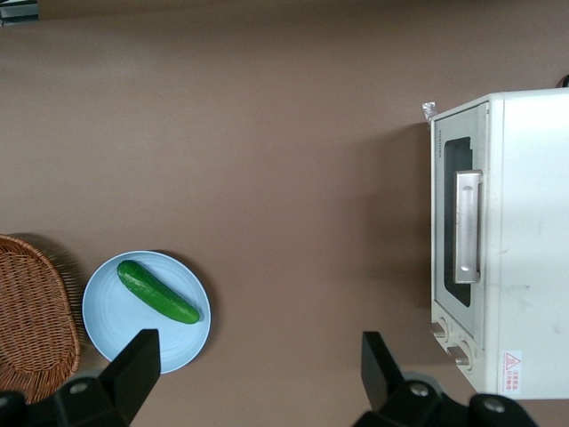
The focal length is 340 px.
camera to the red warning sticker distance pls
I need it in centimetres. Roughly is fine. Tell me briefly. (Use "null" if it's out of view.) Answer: About 40 centimetres.
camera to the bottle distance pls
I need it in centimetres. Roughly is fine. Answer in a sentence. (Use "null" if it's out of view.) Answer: null
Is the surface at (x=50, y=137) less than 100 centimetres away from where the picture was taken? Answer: yes
